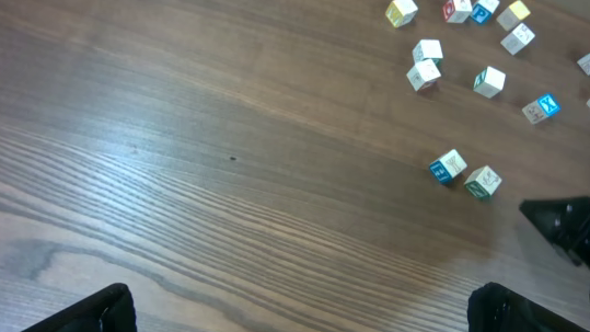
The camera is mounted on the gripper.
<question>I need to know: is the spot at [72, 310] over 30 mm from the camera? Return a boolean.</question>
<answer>True</answer>
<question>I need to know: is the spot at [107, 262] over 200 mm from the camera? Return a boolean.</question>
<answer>True</answer>
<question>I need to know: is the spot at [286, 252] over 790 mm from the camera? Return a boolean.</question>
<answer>False</answer>
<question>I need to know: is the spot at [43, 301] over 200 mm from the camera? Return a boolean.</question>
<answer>True</answer>
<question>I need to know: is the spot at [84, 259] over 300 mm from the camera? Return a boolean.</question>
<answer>True</answer>
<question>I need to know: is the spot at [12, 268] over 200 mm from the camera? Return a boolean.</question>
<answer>True</answer>
